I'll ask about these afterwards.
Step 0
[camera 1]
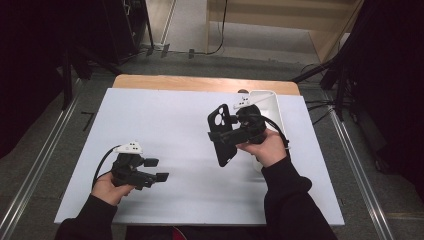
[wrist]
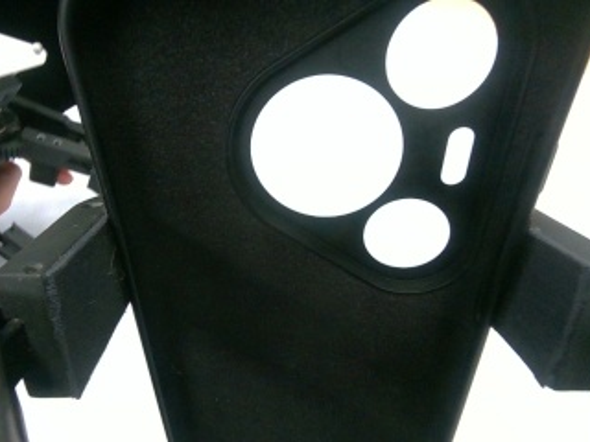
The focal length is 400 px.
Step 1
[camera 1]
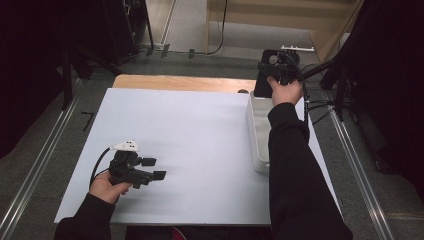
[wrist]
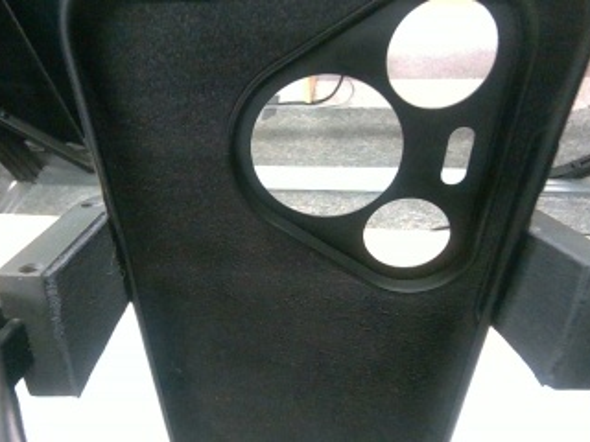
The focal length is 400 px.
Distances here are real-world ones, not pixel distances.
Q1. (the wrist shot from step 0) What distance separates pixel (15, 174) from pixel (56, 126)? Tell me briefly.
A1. They're about 5.0 cm apart.

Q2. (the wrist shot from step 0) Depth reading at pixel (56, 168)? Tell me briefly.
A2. Pixel (56, 168) sits about 26.8 cm away.

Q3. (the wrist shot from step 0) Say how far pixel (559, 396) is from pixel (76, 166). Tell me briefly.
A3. roughly 32.1 cm

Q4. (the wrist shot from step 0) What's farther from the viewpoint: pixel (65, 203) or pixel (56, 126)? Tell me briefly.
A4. Pixel (65, 203) is deeper.

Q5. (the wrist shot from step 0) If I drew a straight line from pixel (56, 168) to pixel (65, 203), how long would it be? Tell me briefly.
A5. 11.8 cm or so.

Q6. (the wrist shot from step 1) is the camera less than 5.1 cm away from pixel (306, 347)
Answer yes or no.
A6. no

